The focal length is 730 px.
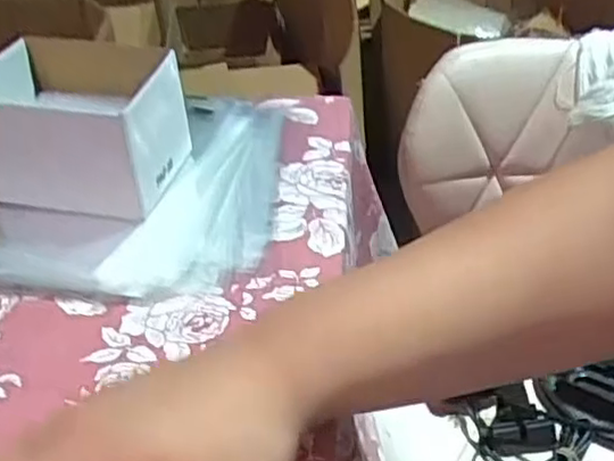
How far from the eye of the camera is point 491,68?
86.8 centimetres

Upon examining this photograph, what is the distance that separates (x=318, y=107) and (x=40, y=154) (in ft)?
0.802

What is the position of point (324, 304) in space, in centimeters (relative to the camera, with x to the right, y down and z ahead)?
(0.8, 3.4, 33.9)

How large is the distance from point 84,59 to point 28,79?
4.1 cm

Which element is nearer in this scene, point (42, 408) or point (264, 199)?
point (42, 408)

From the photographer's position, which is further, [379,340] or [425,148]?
[425,148]

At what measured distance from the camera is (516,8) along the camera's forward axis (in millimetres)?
1680

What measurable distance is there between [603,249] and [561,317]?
4.3 cm

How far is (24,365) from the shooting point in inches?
16.55

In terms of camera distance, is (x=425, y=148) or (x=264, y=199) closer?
(x=264, y=199)

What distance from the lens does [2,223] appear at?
52.3 cm

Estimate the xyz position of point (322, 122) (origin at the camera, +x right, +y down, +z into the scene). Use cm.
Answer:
(1.3, -9.0, 61.8)

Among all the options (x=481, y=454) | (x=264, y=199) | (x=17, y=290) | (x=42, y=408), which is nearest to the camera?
(x=42, y=408)

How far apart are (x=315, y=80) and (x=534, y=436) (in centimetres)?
99.5

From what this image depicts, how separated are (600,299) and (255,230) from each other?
238 mm

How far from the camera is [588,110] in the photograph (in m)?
0.791

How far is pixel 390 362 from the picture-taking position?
1.092 feet

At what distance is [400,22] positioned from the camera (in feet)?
4.393

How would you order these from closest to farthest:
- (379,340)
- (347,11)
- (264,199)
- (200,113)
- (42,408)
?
1. (379,340)
2. (42,408)
3. (264,199)
4. (200,113)
5. (347,11)

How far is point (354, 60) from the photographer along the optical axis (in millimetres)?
1423

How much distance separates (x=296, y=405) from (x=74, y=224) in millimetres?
266

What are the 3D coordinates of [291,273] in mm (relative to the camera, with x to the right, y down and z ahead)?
(-10, 28, 469)

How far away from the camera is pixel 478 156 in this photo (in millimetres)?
887
